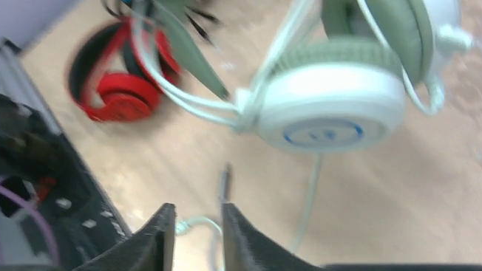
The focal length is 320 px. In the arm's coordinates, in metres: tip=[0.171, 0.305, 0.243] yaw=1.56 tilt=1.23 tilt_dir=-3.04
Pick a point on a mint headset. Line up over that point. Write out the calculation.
Mint headset: at (321, 104)
Spot straight below the gripper: (263, 251)
Error right in the picture ≈ 0.062 m
Error up in the picture ≈ 0.066 m
Picture right, in the arm's axes = (cos(yaw), sin(yaw)) = (cos(1.56), sin(1.56)) = (0.011, 1.000)
Picture up, in the arm's axes = (-sin(yaw), cos(yaw)) = (-1.000, 0.011)
Move = error right · picture right + error up · picture up = 0.062 · (0.011, 1.000) + 0.066 · (-1.000, 0.011) = (-0.065, 0.063) m
Goal = tip + move = (0.171, 0.305) + (-0.065, 0.063) = (0.106, 0.368) m
Length of the move = √((-0.065)² + 0.063²) = 0.091 m
Lined up before moving (within 0.02 m)? 0.091 ≥ 0.02, so no
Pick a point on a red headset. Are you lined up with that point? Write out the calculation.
Red headset: at (129, 91)
Spot straight below the gripper: (263, 251)
Error right in the picture ≈ -0.145 m
Error up in the picture ≈ 0.195 m
Picture right, in the arm's axes = (cos(yaw), sin(yaw)) = (cos(1.56), sin(1.56)) = (0.011, 1.000)
Picture up, in the arm's axes = (-sin(yaw), cos(yaw)) = (-1.000, 0.011)
Move = error right · picture right + error up · picture up = -0.145 · (0.011, 1.000) + 0.195 · (-1.000, 0.011) = (-0.197, -0.143) m
Goal = tip + move = (0.171, 0.305) + (-0.197, -0.143) = (-0.026, 0.162) m
Length of the move = √((-0.197)² + (-0.143)²) = 0.243 m
Lined up (within 0.02 m)? 0.243 ≥ 0.02, so no
